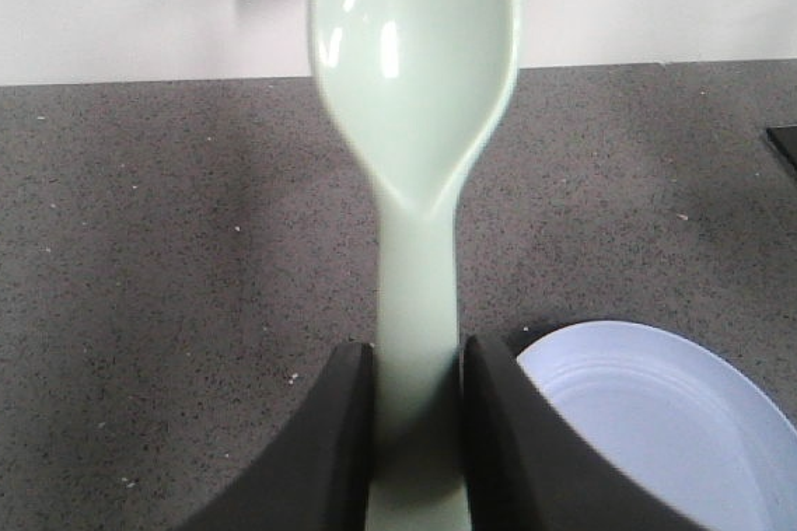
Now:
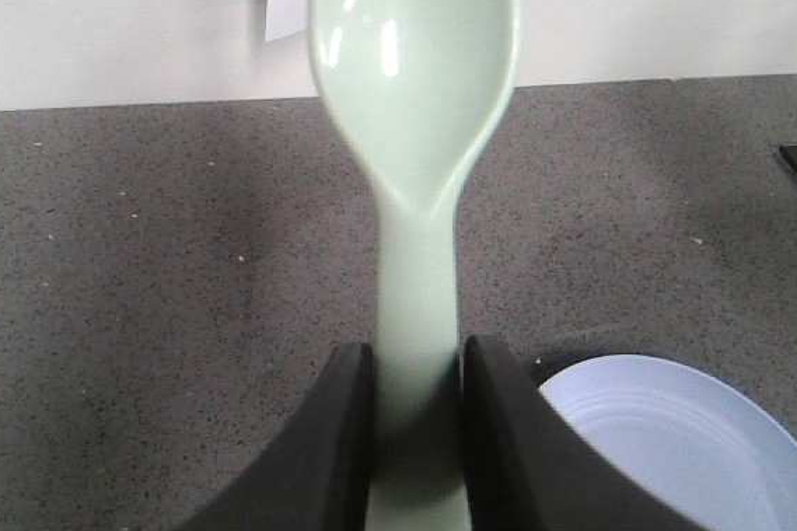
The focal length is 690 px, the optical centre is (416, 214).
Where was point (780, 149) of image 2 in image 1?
[767, 131]
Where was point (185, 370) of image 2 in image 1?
[183, 332]
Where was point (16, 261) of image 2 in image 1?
[19, 228]
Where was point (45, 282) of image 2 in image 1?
[48, 248]
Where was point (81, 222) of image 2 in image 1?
[83, 192]
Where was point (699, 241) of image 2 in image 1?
[685, 218]
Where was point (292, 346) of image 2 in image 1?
[286, 312]
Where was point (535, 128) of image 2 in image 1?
[527, 108]
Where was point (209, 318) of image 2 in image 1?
[206, 284]
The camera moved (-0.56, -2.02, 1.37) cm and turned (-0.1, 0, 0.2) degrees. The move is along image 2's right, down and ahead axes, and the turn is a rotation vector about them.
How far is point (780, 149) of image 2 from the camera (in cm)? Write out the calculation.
In image 1: (767, 131)
Lens distortion: small
Without the rotation = (767, 131) rotated by (0.1, 0, -0.2) degrees = (767, 129)
Disparity in y = 129 - 149 = -20 px
Pixels from centre = 129 - 214 = -85 px
Depth = (focal length * move down - pixels from centre * move ahead) / disparity = (690 * (-2.02) - (-85) * 1.37) / (-20) = (-1393.8 - (-116.45)) / (-20) = -1277.35 / (-20) = 63.9 cm
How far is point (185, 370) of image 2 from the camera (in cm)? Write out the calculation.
In image 1: (183, 332)
Lens distortion: small
Without the rotation = (183, 332) rotated by (0.1, 0, -0.2) degrees = (183, 332)
Disparity in y = 332 - 370 = -38 px
Pixels from centre = 332 - 214 = 118 px
Depth = (focal length * move down - pixels from centre * move ahead) / disparity = (690 * (-2.02) - 118 * 1.37) / (-38) = (-1393.8 - 161.66) / (-38) = -1555.46 / (-38) = 40.9 cm
